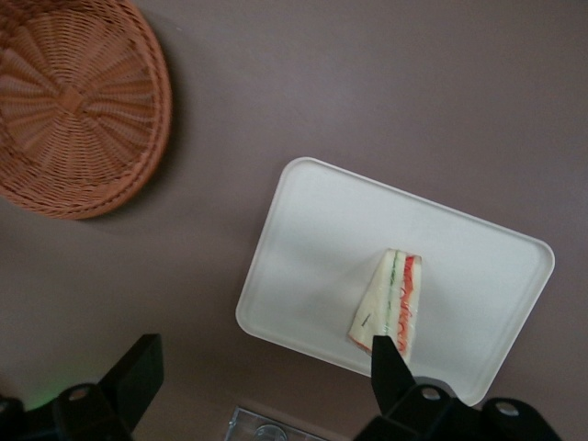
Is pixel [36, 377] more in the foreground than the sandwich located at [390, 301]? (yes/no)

No.

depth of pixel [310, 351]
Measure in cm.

About 51 cm.

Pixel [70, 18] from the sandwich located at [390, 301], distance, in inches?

Best guess: 21 in.

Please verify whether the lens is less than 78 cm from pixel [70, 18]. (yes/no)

Yes.

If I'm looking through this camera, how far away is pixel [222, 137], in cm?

It's about 46 cm away.

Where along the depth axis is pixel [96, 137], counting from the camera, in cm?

The camera is 47 cm from pixel [96, 137].

